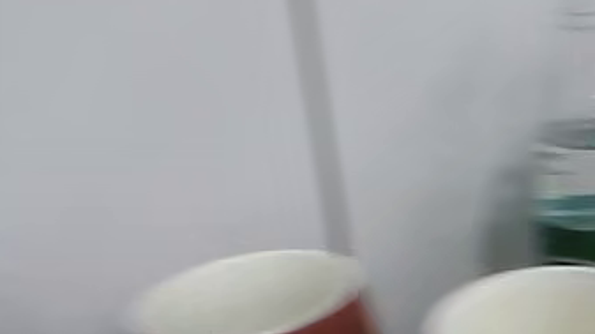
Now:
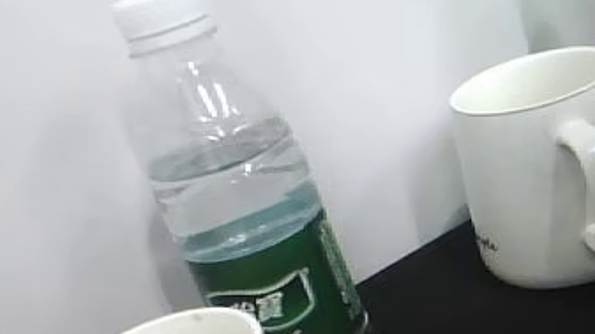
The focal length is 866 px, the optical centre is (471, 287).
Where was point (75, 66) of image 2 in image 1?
[477, 24]
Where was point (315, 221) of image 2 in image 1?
out of view
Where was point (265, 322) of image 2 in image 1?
out of view
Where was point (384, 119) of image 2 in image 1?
out of view
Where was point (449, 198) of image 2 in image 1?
out of view
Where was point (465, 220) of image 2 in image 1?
out of view
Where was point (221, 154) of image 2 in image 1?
out of view
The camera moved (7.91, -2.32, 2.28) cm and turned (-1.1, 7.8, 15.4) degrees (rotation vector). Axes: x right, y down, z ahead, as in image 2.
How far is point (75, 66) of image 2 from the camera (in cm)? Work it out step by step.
Match in image 1: (477, 24)
Lens distortion: small
With the camera's turn undone = (477, 24) rotated by (1.1, -7.8, -15.4) degrees = (285, 26)
Shift in x = 285 − 75 = 210 px
Pixels from centre = 285 − 471 = -186 px
Depth = (focal length × move right − pixels from centre × move ahead) ÷ shift = (866 × 7.91 − (-186) × 2.28) ÷ 210 = (6850.06 − (-424.08)) ÷ 210 = 7274.14 ÷ 210 = 34.6 cm
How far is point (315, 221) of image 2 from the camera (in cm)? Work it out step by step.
Match in image 1: out of view, so can't triangulate
Estimated depth ≈ 33.4 cm
